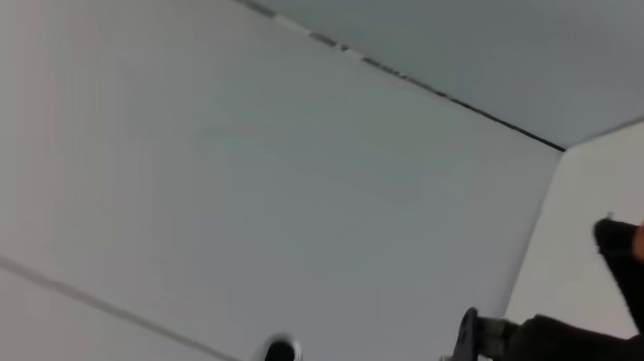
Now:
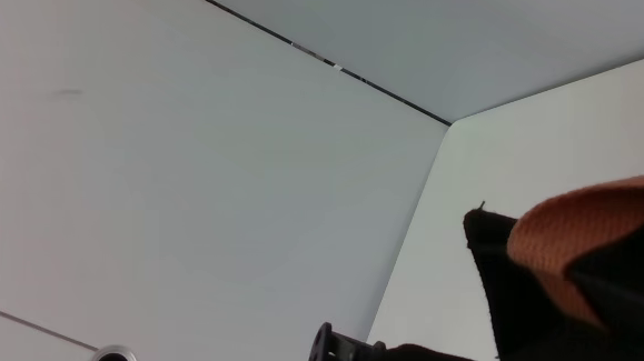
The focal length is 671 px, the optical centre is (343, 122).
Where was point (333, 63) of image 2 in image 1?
[445, 95]
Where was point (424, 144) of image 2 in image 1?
[538, 170]
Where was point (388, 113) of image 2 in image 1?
[501, 141]
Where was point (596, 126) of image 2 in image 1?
out of view
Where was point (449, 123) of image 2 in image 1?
[563, 149]
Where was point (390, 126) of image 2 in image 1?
[504, 153]
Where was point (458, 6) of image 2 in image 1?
[566, 37]
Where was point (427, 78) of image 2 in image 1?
[539, 106]
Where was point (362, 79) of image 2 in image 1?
[474, 109]
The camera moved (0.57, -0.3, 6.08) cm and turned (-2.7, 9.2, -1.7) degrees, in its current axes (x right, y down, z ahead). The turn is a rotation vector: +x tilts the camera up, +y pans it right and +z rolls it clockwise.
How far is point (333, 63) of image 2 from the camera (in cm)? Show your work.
Same point in image 1: (445, 95)
Lens distortion: small
Without the rotation = (445, 95) rotated by (2.7, -9.2, 1.7) degrees = (338, 65)
Shift in x = 338 - 333 = 5 px, too small to triangulate
Depth by eye: about 82.4 cm
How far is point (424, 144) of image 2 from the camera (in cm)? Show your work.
Same point in image 1: (538, 170)
Lens distortion: small
Without the rotation = (538, 170) rotated by (2.7, -9.2, 1.7) degrees = (424, 141)
Shift in y = 141 - 144 = -3 px, too small to triangulate
Depth by eye: about 87.2 cm
